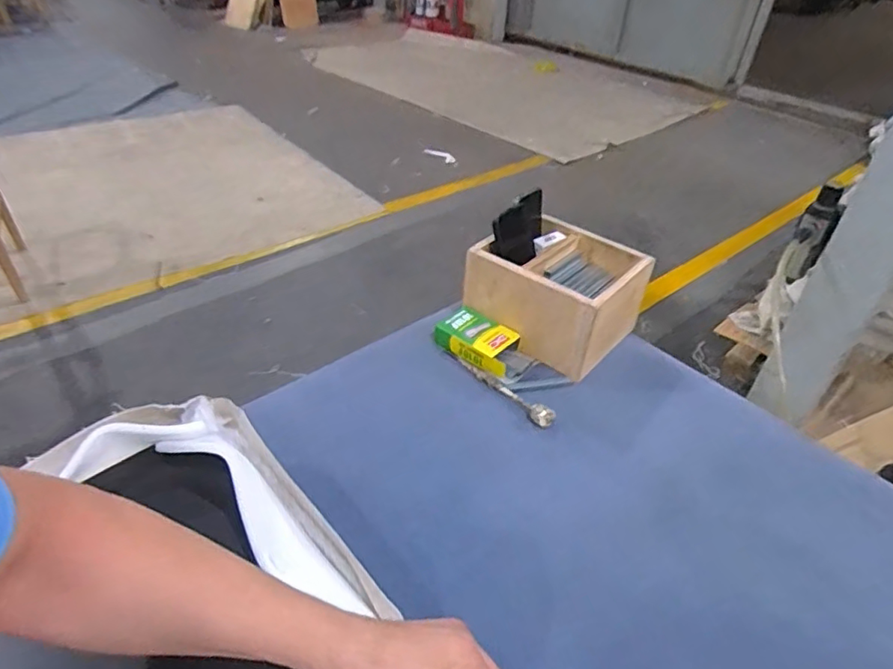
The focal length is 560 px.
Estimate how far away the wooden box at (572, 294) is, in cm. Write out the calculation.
Edges: (465, 259), (634, 327)
Real size ≈ 28.4 cm
Size in the image = sqrt((634 - 465)^2 + (327 - 259)^2) = 182 px
Distance = focal length * real size / size in the image = 560 * 28.4 / 182 = 87.4 cm
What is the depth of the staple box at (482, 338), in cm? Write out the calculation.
Edges: (434, 328), (506, 365)
Real size ≈ 12.1 cm
Size in the image = sqrt((506 - 434)^2 + (365 - 328)^2) = 81 px
Distance = focal length * real size / size in the image = 560 * 12.1 / 81 = 83.7 cm
